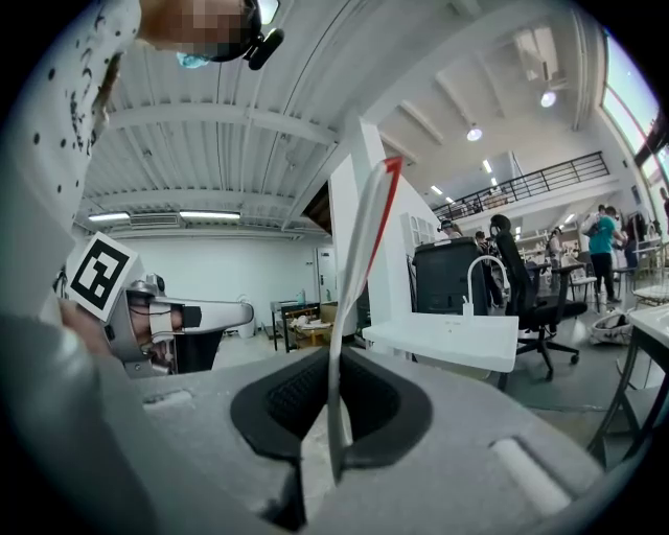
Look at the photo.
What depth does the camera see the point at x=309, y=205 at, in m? The camera is 3.052 m from the point at x=309, y=205.
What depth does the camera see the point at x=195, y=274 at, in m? The camera is 3.187 m from the point at x=195, y=274.
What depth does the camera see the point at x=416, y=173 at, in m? The camera is 5.632 m from the point at x=416, y=173.
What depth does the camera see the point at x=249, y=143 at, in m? The camera is 1.525 m from the point at x=249, y=143.
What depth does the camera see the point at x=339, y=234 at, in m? The camera is 1.984 m from the point at x=339, y=234.
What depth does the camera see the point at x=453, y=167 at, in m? The camera is 4.475 m from the point at x=453, y=167.
